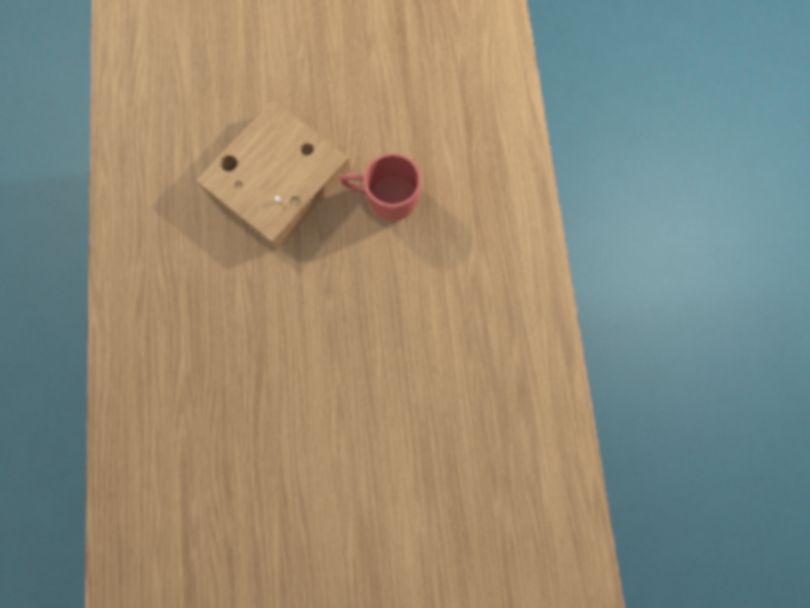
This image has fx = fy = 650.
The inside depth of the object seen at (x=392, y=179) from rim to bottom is 2.6 inches.
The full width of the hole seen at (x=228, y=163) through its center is 1.1 inches.
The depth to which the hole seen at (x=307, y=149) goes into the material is 0.7 inches.
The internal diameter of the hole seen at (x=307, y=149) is 0.9 inches.
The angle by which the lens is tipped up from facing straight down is 13 degrees.
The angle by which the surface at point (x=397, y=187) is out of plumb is 89 degrees.
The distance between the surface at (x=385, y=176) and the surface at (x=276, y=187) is 6.8 inches.
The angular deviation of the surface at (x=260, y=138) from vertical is 90 degrees.
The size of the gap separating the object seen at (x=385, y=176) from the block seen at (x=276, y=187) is 0.6 inches.
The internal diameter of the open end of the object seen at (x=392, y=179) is 3.1 inches.
